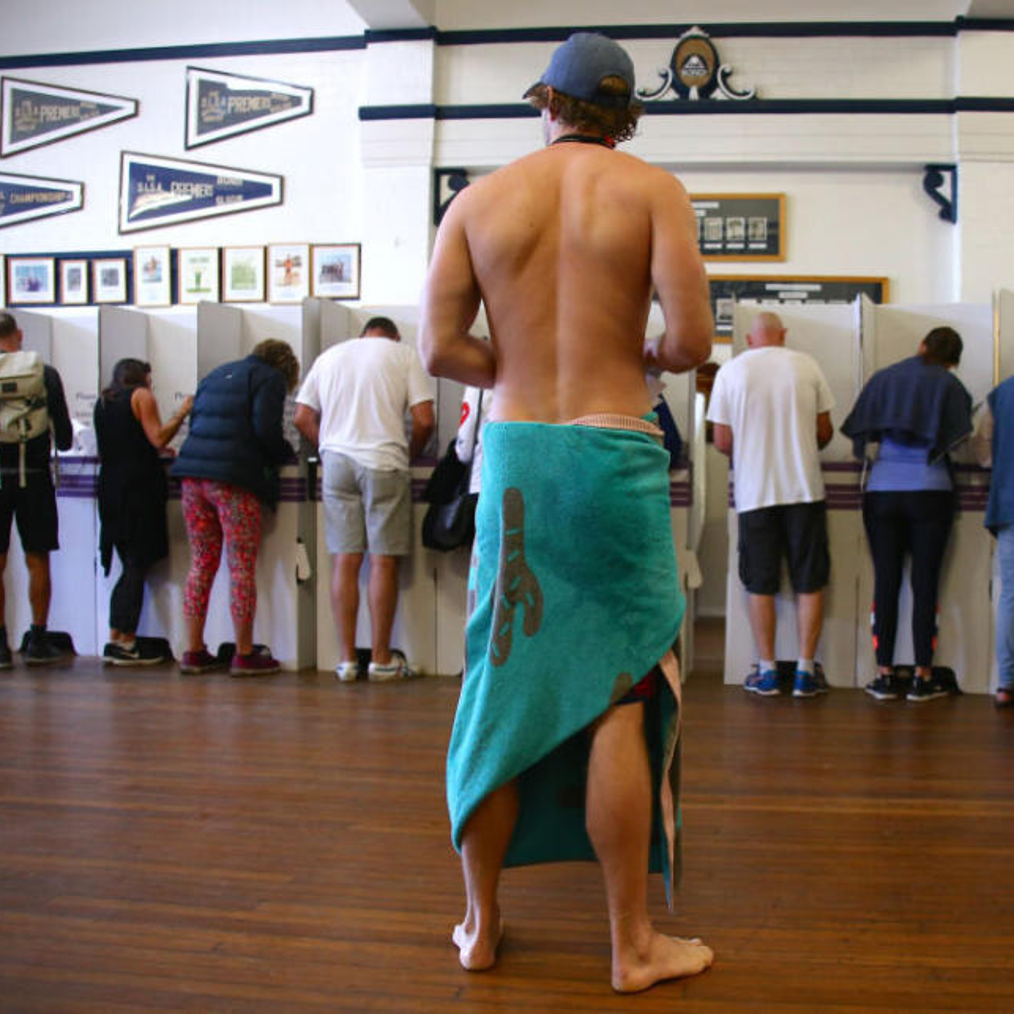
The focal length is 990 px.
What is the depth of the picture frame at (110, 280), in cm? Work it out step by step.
Endpoints: (110, 257), (110, 304)
Actual span ≈ 37.9 cm
Apparent span = 304 − 257 = 47 px
Distance from the camera = focal length × actual span ÷ apparent span = 990 × 37.9 ÷ 47 = 798.3 cm
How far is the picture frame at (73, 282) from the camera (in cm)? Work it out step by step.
Endpoints: (73, 258), (74, 306)
Actual span ≈ 38.8 cm
Apparent span = √((74 − 73)² + (306 − 258)²) = 48 px
Distance from the camera = focal length × actual span ÷ apparent span = 990 × 38.8 ÷ 48 = 800.2 cm
